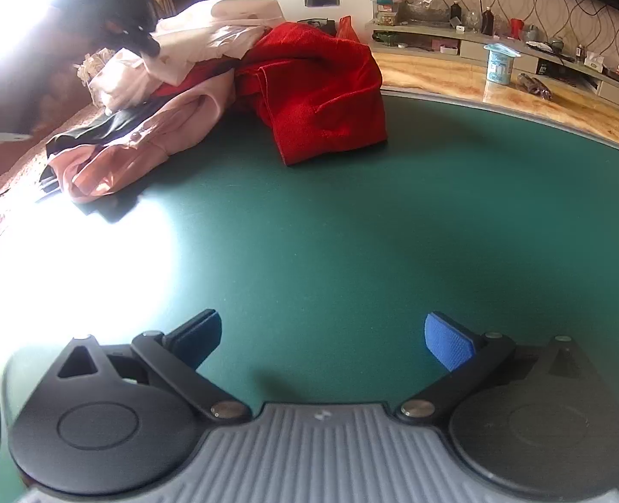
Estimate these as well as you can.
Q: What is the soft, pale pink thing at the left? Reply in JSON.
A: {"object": "cloth"}
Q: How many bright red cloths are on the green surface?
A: There is one bright red cloth on the green surface.
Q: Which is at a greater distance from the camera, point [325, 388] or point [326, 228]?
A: point [326, 228]
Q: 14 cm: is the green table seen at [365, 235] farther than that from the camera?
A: yep
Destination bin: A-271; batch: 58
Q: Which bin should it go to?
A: Bin A-271
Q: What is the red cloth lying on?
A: The red cloth is lying on the green table.
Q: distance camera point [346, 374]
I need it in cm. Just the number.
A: 14.7
